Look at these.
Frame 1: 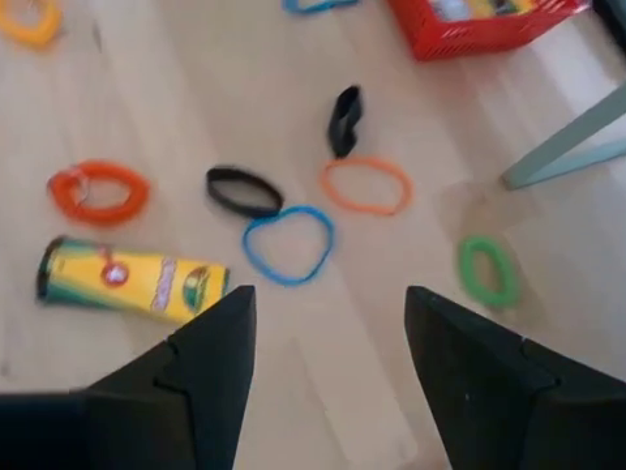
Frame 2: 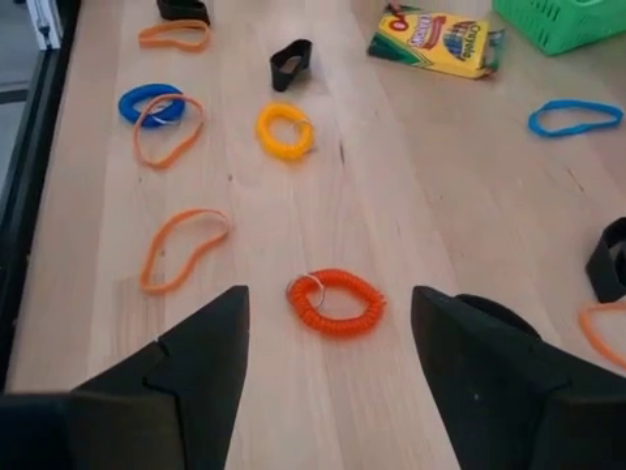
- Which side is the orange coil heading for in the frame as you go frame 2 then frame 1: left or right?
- left
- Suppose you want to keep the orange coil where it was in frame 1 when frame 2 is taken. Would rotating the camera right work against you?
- no
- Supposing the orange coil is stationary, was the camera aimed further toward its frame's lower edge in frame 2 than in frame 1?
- no
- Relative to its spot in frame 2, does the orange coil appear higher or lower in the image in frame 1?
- higher
